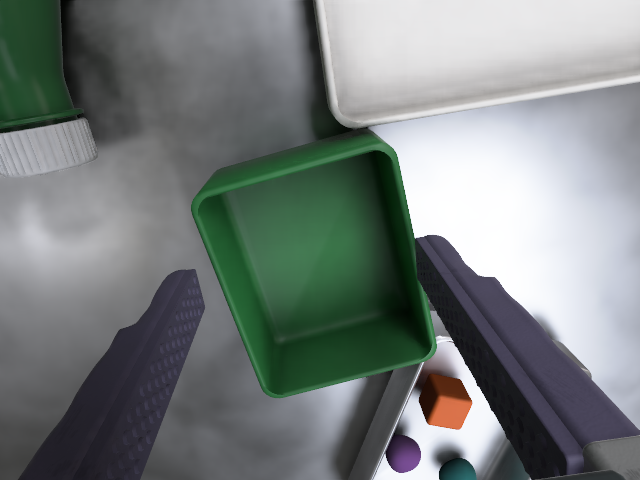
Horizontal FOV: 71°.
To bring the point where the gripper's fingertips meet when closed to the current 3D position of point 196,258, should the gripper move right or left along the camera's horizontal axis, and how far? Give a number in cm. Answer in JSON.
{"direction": "left", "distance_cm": 5.7}

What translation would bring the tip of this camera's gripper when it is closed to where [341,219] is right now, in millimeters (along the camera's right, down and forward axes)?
(15, -22, 48)

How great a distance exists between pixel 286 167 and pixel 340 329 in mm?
103

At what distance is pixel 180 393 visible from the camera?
0.25 m

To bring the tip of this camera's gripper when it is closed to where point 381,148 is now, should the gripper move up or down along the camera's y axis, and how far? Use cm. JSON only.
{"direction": "up", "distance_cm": 4.6}

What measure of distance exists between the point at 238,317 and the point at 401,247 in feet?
0.26

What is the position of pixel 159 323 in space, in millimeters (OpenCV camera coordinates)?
(-46, 24, 130)

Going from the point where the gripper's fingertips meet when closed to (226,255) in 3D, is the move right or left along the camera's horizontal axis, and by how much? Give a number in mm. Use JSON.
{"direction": "left", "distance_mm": 35}

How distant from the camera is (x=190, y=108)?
0.646 ft

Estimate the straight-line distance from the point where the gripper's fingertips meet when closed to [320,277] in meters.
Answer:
0.06

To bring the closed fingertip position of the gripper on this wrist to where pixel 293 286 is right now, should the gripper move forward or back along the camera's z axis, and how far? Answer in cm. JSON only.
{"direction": "forward", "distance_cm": 5.9}

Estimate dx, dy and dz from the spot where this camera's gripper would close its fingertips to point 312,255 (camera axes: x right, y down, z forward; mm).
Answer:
(1, -5, 54)

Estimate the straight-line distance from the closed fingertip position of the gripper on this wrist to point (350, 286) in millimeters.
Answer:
65

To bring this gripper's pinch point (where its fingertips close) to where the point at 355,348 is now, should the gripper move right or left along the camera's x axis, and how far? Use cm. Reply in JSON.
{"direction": "right", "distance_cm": 2.2}

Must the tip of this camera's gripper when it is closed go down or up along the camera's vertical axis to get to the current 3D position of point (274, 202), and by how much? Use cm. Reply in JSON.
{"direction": "up", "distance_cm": 3.0}

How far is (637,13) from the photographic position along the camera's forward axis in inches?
7.40

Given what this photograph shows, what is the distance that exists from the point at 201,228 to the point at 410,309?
11.6 centimetres

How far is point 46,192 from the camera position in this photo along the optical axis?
0.21 metres

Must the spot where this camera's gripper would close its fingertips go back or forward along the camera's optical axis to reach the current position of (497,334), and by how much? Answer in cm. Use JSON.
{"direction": "back", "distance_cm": 6.4}

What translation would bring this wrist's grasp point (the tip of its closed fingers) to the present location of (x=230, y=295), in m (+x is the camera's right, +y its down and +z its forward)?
(-0.032, 0.010, 0.014)
